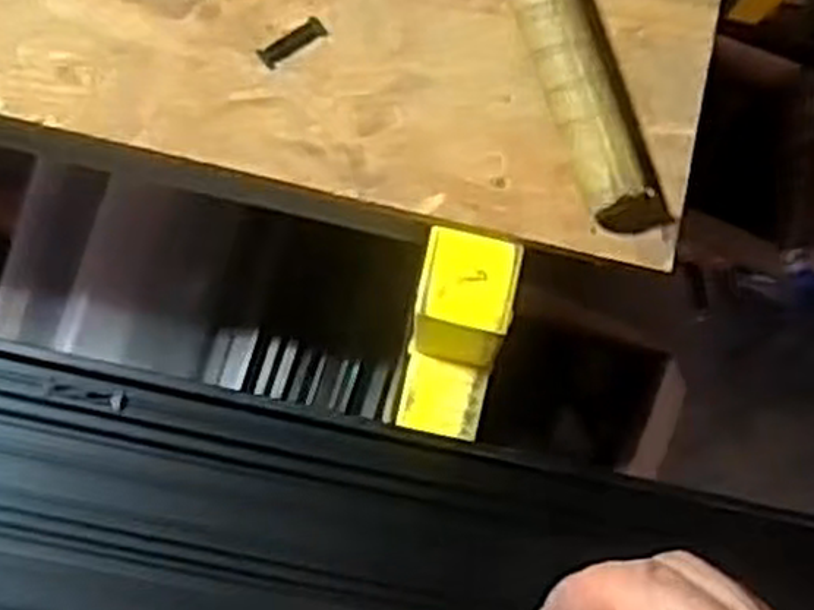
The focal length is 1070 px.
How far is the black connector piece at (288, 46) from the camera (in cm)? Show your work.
Edges: (260, 62), (324, 24)
Real size ≈ 3.3 cm
Apparent size = √((324 - 260)² + (62 - 24)²) = 74 px
Distance from the camera = focal length × real size / apparent size = 1070 × 3.3 / 74 = 47.7 cm
